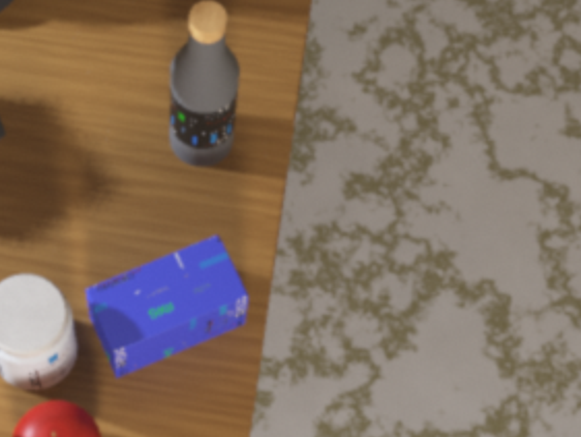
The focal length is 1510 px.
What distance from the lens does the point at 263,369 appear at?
2239mm

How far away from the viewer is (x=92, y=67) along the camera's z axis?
145.2 cm

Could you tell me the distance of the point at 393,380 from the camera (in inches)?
88.55

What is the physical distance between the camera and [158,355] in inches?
52.41

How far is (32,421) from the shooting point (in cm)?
125.1
